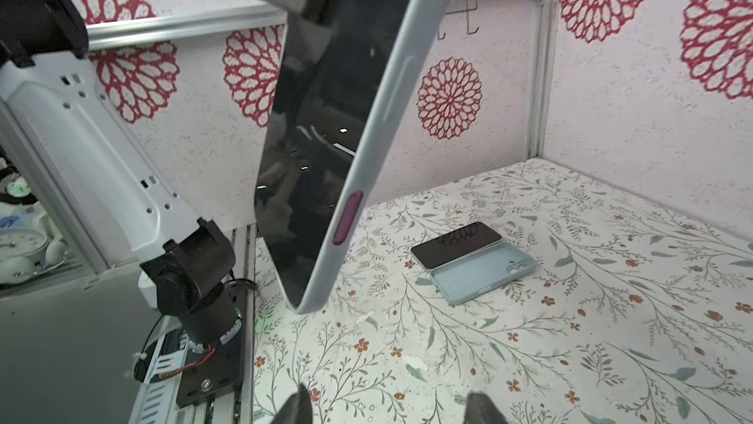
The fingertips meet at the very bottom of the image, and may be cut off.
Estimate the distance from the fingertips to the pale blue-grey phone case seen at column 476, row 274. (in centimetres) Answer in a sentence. It's 42.3 cm.
